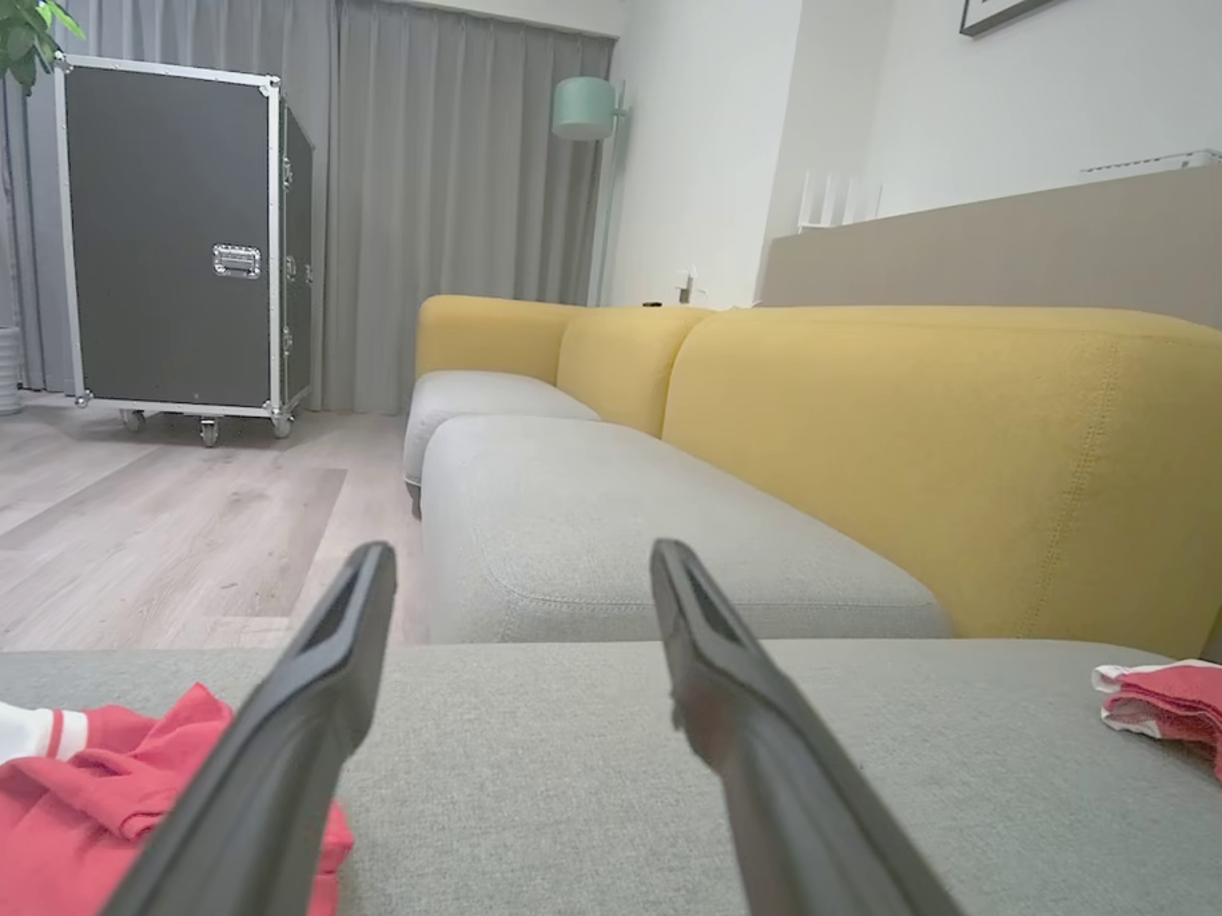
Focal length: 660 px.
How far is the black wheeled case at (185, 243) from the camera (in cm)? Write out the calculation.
Physical size ≈ 116.2 cm
Edge pixels: (185, 67), (185, 414)
Apparent size = 414 - 67 = 347 px
Distance = focal length * physical size / apparent size = 660 * 116.2 / 347 = 221.0 cm
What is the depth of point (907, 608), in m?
0.747
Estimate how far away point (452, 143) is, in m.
3.317
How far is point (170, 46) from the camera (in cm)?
299.1
